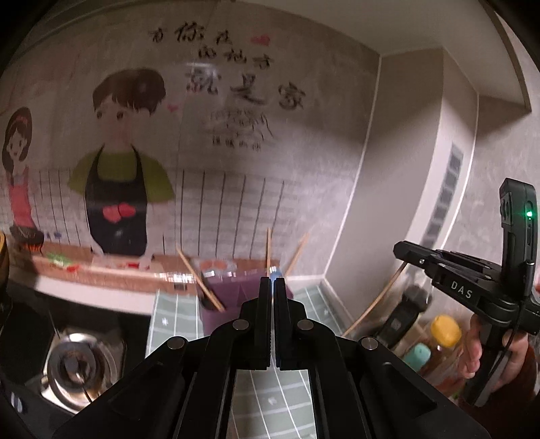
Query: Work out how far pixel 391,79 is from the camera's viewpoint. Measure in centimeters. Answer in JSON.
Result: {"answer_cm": 31.8}
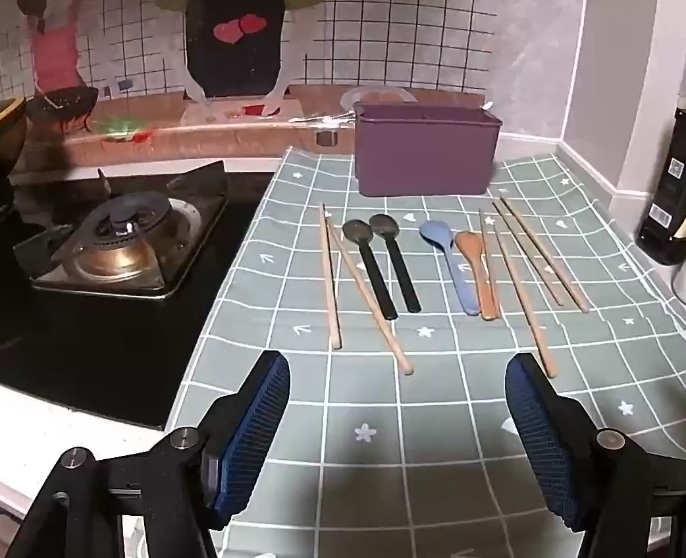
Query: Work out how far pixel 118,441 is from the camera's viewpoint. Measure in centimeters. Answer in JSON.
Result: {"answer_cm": 24.8}
